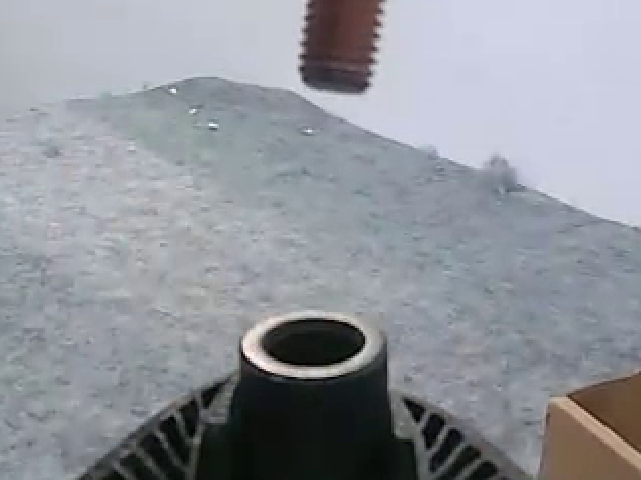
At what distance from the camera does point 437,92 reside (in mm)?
590

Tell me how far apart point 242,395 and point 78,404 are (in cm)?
20.1

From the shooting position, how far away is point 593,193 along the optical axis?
0.516 metres

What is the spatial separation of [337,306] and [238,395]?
0.263 meters

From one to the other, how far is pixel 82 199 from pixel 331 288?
0.152m

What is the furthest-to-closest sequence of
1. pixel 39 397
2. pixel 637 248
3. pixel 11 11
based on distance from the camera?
pixel 11 11 → pixel 637 248 → pixel 39 397

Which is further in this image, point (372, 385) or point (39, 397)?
point (39, 397)

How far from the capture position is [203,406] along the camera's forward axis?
4.80 inches

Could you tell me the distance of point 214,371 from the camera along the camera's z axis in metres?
0.329

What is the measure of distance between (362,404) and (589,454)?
0.462 ft

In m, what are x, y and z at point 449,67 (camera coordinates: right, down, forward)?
(0.082, -0.110, 0.578)

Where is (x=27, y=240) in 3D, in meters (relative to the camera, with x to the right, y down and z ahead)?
(-0.132, 0.000, 0.422)

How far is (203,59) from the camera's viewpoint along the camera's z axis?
0.773m

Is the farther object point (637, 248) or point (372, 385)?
point (637, 248)

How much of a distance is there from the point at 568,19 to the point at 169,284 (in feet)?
0.901

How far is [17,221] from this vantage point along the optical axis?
44.1 cm

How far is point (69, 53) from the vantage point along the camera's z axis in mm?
934

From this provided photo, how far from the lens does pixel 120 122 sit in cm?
60.6

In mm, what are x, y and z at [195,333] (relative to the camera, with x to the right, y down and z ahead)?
(-48, 36, 354)

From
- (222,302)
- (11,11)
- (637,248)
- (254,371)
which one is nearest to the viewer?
(254,371)

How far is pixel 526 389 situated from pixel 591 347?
0.049 metres

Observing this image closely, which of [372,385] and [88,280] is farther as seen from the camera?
[88,280]

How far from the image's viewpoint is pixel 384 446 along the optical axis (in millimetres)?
121
